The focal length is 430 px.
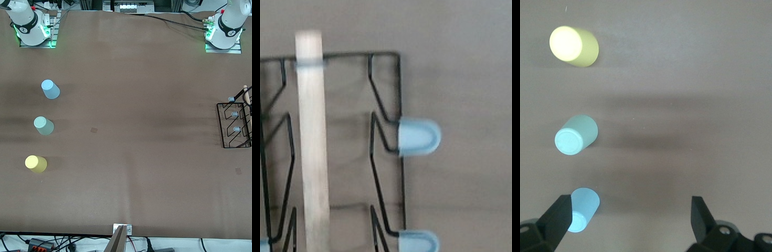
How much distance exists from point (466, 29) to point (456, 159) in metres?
0.120

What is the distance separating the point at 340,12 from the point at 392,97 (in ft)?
0.294

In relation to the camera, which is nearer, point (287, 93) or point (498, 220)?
point (287, 93)

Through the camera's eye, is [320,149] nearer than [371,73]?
Yes

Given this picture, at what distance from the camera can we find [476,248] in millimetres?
426

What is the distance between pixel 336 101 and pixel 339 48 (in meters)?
0.048

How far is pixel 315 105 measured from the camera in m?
0.219

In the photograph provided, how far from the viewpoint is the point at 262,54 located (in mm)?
376

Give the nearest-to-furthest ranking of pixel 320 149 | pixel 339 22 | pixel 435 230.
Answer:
1. pixel 320 149
2. pixel 339 22
3. pixel 435 230

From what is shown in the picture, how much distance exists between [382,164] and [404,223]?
62 mm

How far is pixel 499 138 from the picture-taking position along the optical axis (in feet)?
1.338

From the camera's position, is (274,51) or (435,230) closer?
(274,51)

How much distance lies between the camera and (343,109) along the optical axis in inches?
15.40

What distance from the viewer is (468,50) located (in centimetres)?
39.1

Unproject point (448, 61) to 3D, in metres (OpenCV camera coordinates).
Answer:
(0.056, -0.059, 0.391)

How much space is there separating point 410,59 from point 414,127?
149 mm

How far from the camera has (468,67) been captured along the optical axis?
15.50 inches

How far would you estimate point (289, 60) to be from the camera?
14.92 inches

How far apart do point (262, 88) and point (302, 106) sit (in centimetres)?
17.9

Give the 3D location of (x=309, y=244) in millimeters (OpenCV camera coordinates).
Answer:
(-44, 67, 242)

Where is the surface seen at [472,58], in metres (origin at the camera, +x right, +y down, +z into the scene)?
(0.078, -0.062, 0.392)

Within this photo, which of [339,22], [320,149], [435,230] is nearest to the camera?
[320,149]

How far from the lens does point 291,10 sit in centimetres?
37.1
